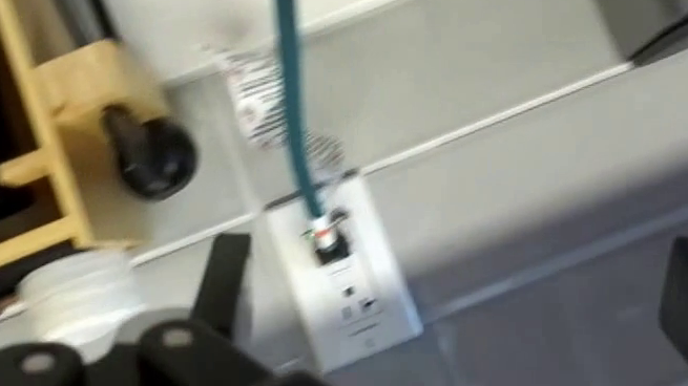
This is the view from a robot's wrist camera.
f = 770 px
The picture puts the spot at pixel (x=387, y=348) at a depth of 50.1 cm.
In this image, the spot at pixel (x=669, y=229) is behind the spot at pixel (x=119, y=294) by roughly 9.0 cm.
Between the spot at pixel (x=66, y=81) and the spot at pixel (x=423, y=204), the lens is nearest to the spot at pixel (x=66, y=81).
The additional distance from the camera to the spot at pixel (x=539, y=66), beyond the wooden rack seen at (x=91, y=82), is 13.8 cm.
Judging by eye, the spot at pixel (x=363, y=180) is 50.7 cm from the camera.
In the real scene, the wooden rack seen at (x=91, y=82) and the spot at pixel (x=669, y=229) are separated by 36.8 cm, point to point.
